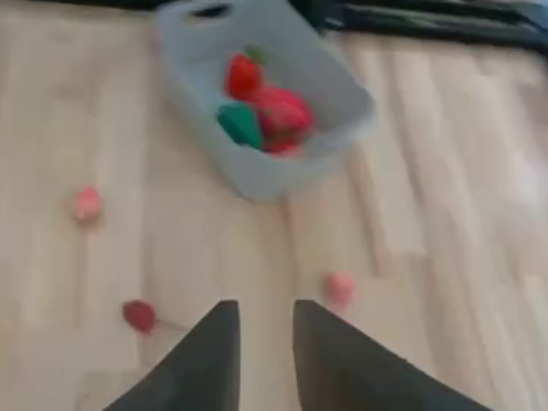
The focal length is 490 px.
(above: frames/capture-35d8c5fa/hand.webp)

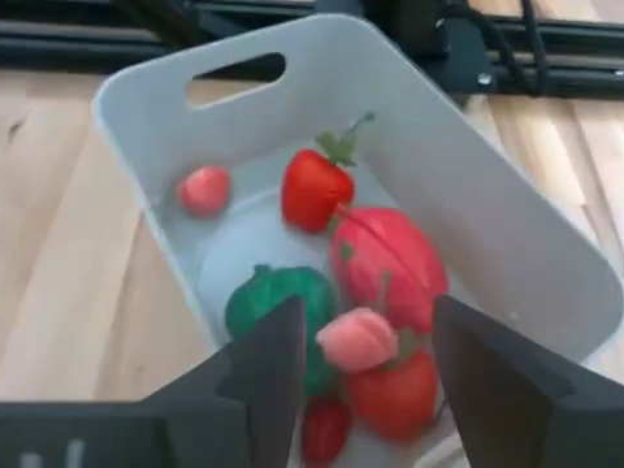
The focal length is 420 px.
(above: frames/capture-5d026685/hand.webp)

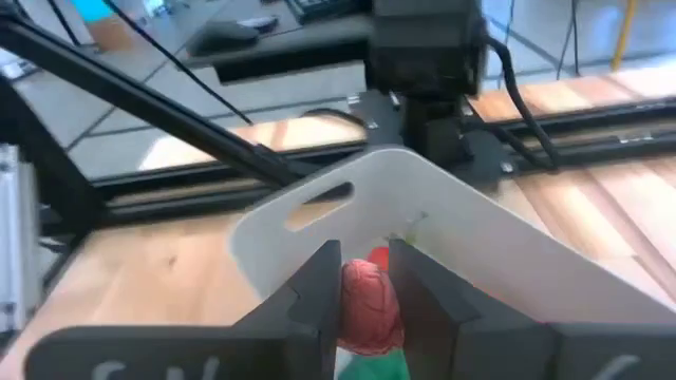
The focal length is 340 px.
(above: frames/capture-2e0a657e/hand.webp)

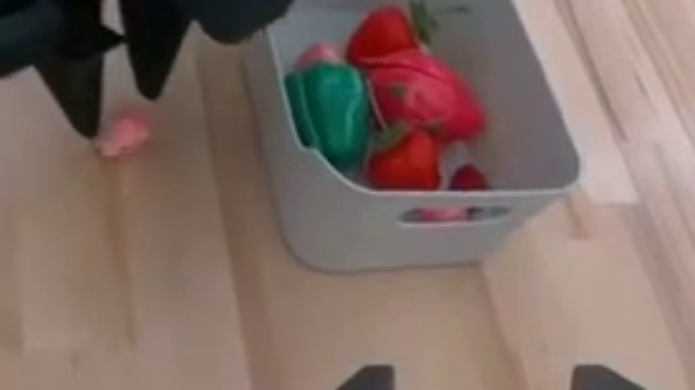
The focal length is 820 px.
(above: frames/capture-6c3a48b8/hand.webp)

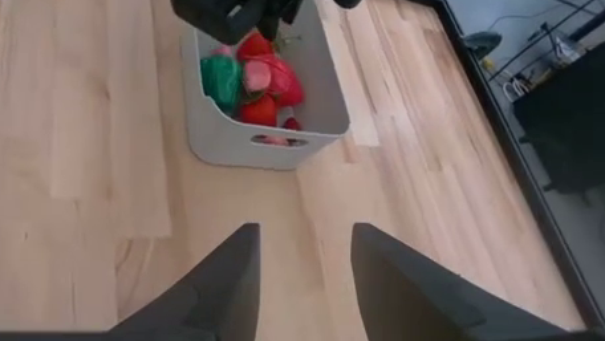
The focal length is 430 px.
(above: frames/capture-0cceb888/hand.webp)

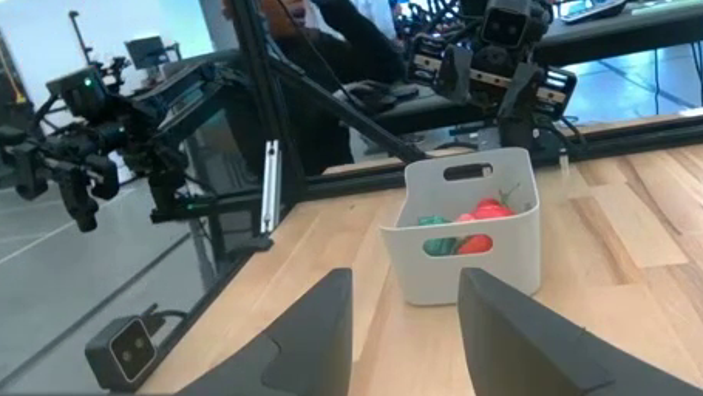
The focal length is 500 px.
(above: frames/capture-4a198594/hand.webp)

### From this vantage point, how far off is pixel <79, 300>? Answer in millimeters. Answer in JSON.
{"estimate_mm": 2903}

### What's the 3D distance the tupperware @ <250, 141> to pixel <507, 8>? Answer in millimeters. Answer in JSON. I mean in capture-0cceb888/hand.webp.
{"estimate_mm": 3555}

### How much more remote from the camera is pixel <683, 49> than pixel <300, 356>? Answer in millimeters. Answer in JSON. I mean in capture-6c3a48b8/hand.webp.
{"estimate_mm": 252}

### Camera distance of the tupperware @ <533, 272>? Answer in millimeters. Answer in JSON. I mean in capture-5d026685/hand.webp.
{"estimate_mm": 176}

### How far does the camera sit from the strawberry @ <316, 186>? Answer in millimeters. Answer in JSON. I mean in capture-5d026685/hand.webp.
{"estimate_mm": 218}

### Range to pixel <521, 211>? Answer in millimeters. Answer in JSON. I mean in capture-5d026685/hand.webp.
{"estimate_mm": 171}

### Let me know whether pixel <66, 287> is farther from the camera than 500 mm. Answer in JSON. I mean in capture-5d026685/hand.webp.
{"estimate": false}

